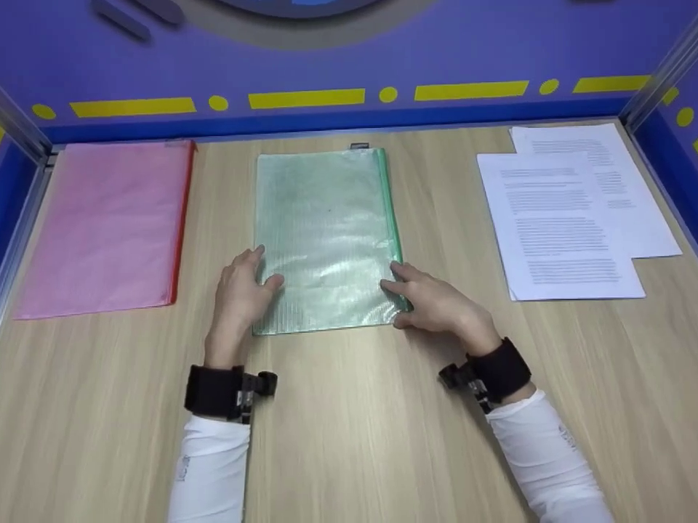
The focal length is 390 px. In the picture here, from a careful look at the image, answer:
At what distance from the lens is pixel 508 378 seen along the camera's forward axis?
45.2 centimetres

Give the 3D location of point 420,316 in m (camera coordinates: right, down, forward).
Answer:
(0.096, 0.073, 0.515)

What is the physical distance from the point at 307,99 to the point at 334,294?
15.18 inches

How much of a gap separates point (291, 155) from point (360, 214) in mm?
188

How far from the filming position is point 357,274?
2.048 feet

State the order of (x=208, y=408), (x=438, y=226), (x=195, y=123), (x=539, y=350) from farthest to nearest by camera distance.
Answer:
(x=195, y=123), (x=438, y=226), (x=539, y=350), (x=208, y=408)

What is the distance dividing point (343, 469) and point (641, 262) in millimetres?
562

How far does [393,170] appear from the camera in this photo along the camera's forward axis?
0.714 metres

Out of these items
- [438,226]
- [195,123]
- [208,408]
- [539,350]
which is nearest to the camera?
[208,408]

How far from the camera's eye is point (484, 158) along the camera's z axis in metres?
0.728

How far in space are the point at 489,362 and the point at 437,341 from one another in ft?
0.405

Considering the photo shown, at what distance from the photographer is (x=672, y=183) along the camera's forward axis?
2.453ft

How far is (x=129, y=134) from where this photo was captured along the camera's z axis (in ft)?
2.450

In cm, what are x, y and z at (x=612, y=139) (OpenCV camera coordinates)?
(51.1, -23.8, 74.3)

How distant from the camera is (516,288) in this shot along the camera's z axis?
605 mm

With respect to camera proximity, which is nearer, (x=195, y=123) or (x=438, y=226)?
(x=438, y=226)

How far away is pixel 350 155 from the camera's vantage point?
0.727m

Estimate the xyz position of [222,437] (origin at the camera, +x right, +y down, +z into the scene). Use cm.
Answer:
(-14.1, 19.6, 43.4)

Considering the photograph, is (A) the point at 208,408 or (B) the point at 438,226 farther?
(B) the point at 438,226

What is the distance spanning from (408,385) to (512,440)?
144mm

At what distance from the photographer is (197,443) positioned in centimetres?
42.6

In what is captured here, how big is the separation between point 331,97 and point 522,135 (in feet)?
1.253

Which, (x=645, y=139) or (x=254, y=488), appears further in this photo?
(x=645, y=139)
